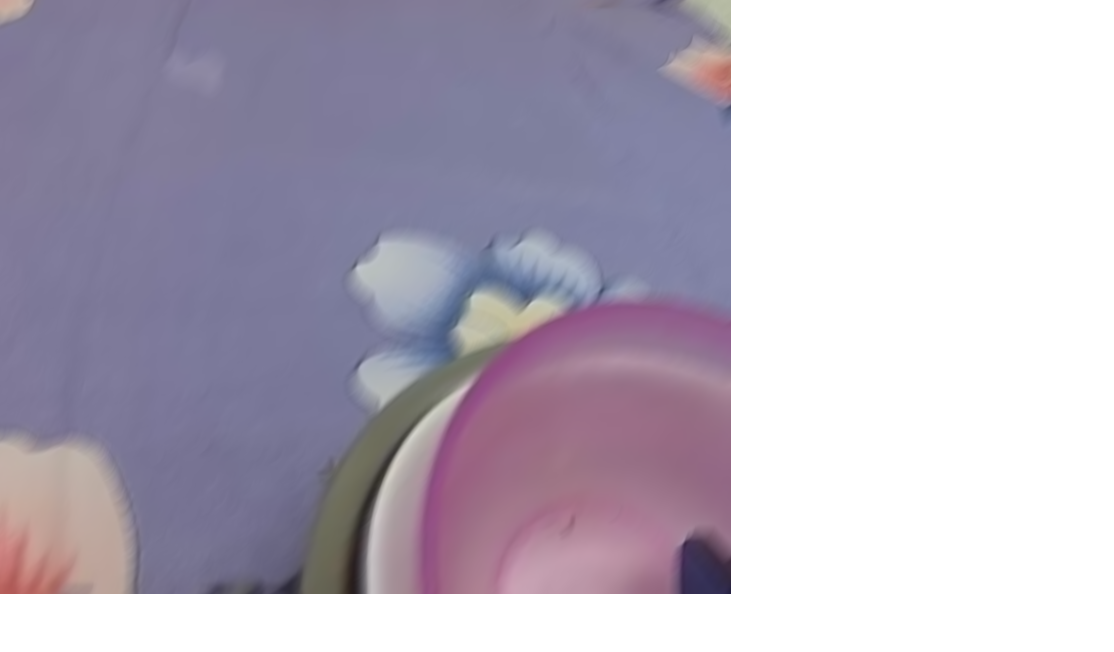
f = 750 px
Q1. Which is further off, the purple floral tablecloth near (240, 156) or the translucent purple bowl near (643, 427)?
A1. The purple floral tablecloth

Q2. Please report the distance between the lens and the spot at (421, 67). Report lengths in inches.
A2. Around 16.4 in

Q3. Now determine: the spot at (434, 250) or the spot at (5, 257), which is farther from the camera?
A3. The spot at (434, 250)

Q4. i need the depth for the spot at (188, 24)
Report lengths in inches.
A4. Around 15.9 in

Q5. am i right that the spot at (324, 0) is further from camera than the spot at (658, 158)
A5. Yes

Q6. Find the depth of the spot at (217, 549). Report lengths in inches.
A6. Around 7.0 in

